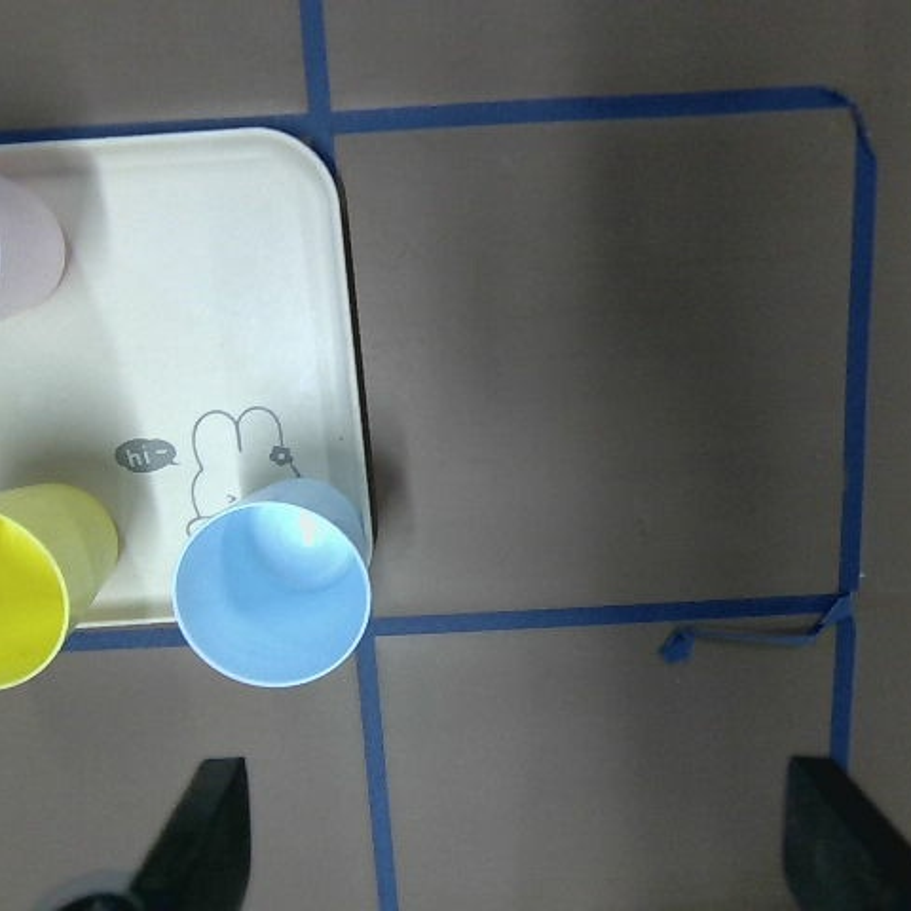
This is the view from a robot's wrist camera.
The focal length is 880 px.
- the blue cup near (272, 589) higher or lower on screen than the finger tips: higher
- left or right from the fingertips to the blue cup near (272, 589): left
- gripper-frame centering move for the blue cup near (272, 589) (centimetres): left by 10.1, down by 3.3
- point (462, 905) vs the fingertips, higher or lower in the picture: lower
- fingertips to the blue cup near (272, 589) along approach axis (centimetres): 25.2
